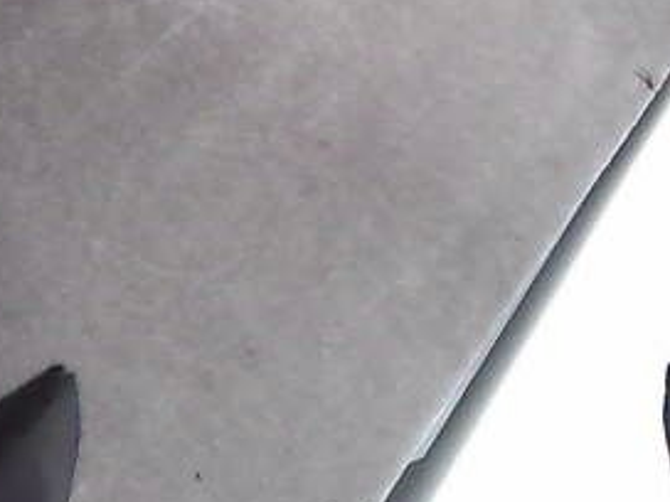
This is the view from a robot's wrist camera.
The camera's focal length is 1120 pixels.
(1) If I'm looking through this camera, how far away is the point at (649, 109)? Report lengths in m.
Solution: 0.447
(2) Based on this photo, what's the distance between the point at (466, 30) and the point at (429, 198)? Report lengths in m.
Solution: 0.070
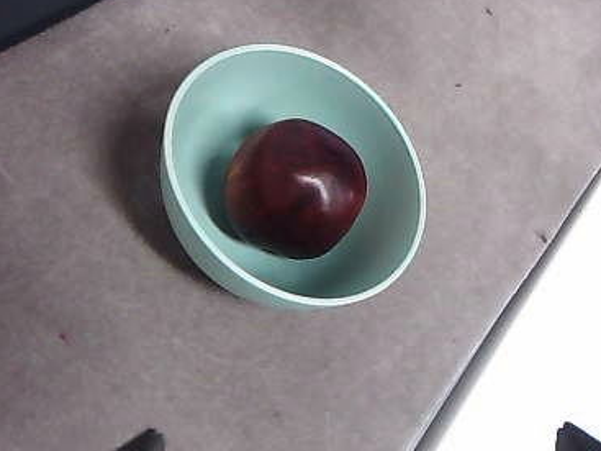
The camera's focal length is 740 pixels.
(3) If I'm looking through this camera, how far away is the point at (33, 10)? Report lengths in m.
Solution: 0.349
(4) Based on this photo, what's the distance between the point at (33, 10) and the point at (316, 343)? Report lengths in m.
Solution: 0.196
